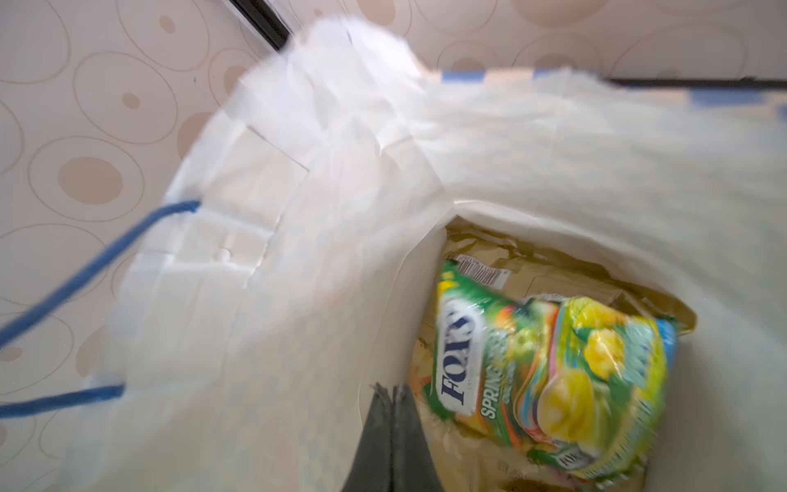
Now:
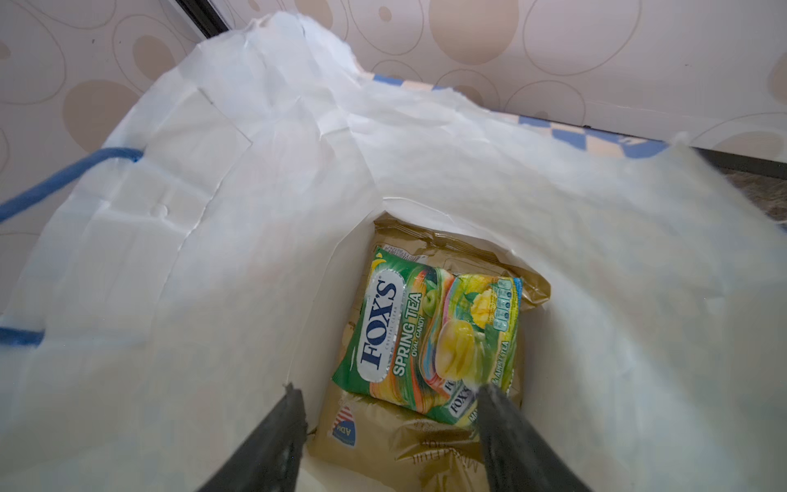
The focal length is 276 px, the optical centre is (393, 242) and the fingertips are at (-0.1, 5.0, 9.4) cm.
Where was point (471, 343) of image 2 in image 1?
[591, 400]
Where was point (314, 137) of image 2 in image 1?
[373, 152]
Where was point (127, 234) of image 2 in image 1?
[194, 282]
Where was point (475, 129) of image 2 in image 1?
[591, 118]
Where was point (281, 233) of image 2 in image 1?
[345, 254]
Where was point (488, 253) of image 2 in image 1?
[594, 266]
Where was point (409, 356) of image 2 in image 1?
[499, 401]
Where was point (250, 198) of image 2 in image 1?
[312, 226]
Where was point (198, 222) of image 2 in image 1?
[261, 259]
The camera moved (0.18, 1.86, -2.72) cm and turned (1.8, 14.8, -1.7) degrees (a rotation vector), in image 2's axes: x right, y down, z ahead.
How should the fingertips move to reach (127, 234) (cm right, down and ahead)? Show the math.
In image 1: (194, 282)
Lens distortion: small
Corrected for the turn = (194, 282) rotated by (-1.8, -14.8, 1.7) degrees = (54, 295)
Parallax in x = 54 - 127 = -73 px
Pixels from centre = 54 - 393 = -339 px
Depth = (focal length * move right - pixels from centre * move ahead) / parallax = (276 * 0.18 - (-339) * (-2.72)) / (-73) = (49.68 - 922.08) / (-73) = -872.4 / (-73) = 12.0 cm
Right of the camera = (x - centre x) * depth / focal length = (127 - 393) * 12.0 / 276 = -11.6 cm
Down from the camera = (y - centre y) * depth / focal length = (234 - 242) * 12.0 / 276 = -0.3 cm
From the fingertips = (right, down, depth) - fingertips = (-11.6, -0.3, 12.0) - (-0.1, 5.0, 9.4) = (-11.5, -5.3, 2.6) cm
Between the fingers? no
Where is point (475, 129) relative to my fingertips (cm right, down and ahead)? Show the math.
In image 1: (591, 118)
Lens distortion: small
Corrected for the turn = (591, 118) rotated by (-1.8, -14.8, 1.7) degrees = (499, 148)
Parallax in x = 499 - 475 = 24 px
Pixels from centre = 499 - 393 = 106 px
Depth = (focal length * move right - pixels from centre * move ahead) / parallax = (276 * 0.18 - 106 * (-2.72)) / 24 = (49.68 - (-288.32)) / 24 = 338 / 24 = 14.1 cm
Right of the camera ≈ 4.2 cm
Down from the camera ≈ -5.4 cm
From the fingertips = (right, down, depth) - fingertips = (4.2, -5.4, 14.1) - (-0.1, 5.0, 9.4) = (4.3, -10.4, 4.7) cm
Between the fingers? no
